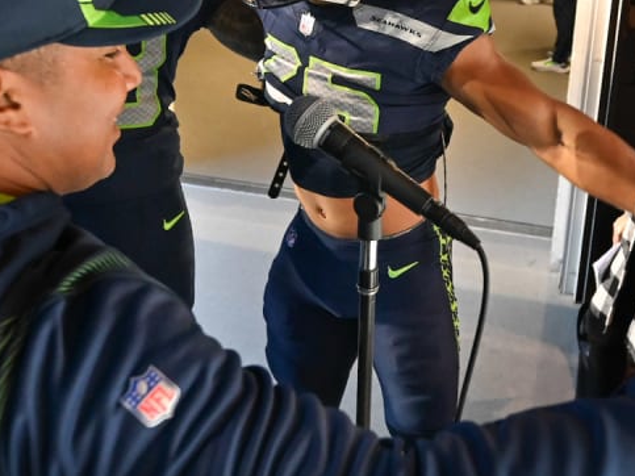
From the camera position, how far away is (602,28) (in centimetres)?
341

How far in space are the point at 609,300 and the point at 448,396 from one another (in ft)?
2.34

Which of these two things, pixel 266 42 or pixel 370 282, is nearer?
pixel 370 282

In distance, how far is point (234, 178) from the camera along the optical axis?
522 centimetres

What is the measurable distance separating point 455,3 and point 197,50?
23.3ft

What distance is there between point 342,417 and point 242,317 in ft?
9.89

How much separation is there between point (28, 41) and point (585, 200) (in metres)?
3.11

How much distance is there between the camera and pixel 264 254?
14.3 ft

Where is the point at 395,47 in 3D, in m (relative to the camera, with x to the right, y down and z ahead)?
(0.18, -0.43, 1.98)

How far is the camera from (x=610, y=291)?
2.59 m

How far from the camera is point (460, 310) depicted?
391cm

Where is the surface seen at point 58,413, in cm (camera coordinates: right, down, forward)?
(-22, 15, 79)

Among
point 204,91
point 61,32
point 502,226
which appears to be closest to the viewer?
point 61,32

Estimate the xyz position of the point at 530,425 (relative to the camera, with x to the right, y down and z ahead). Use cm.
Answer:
(19, 17, 79)

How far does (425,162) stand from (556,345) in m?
1.68

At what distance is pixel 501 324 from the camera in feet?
12.2

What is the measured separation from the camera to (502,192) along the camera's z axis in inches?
200

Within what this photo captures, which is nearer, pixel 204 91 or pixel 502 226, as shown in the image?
pixel 502 226

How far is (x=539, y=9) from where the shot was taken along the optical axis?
10917 millimetres

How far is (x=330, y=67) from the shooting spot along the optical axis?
2.09 metres

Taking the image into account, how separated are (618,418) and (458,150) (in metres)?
5.09

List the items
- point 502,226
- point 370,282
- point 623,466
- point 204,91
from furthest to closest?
1. point 204,91
2. point 502,226
3. point 370,282
4. point 623,466

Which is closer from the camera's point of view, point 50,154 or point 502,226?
point 50,154
